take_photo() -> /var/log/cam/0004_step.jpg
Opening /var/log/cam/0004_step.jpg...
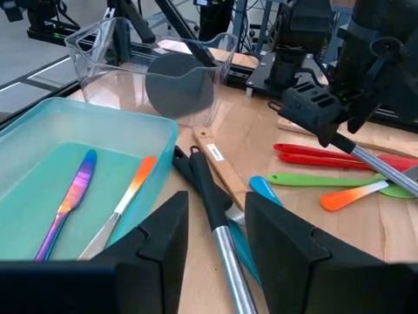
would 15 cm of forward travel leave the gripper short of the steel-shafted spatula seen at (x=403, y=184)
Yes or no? yes
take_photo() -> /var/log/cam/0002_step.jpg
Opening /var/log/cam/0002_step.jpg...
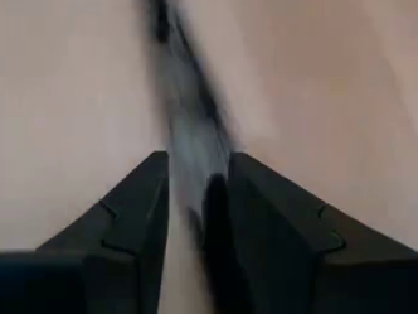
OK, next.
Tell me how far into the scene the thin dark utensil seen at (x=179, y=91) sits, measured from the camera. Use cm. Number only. 13.1
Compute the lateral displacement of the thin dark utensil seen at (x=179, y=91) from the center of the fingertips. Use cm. left by 0.5
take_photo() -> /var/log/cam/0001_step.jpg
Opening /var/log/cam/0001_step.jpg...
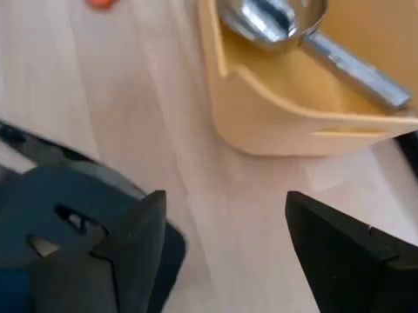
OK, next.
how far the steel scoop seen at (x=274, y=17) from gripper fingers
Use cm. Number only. 16.1
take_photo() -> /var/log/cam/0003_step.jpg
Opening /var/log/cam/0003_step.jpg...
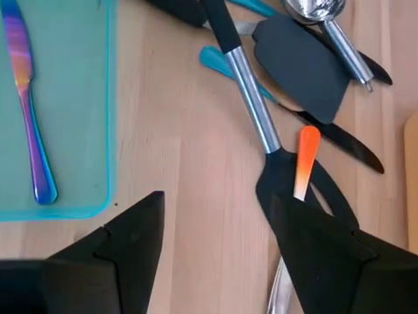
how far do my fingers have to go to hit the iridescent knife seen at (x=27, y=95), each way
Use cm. left by 17.9, up by 1.2 and forward by 18.7
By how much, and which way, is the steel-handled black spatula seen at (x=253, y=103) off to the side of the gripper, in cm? right by 4.3
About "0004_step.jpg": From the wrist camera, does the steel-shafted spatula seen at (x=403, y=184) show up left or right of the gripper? right
